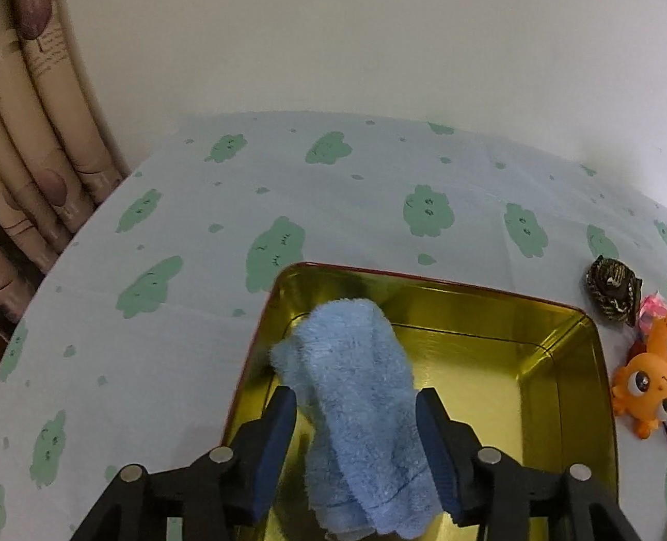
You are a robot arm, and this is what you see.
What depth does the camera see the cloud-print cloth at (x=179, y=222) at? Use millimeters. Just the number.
266
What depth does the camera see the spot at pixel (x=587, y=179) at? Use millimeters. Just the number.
299
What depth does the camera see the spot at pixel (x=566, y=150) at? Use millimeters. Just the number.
313
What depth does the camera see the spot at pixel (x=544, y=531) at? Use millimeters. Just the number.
99
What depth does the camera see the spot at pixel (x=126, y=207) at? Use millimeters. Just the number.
292
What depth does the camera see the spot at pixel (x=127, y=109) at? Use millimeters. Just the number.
435
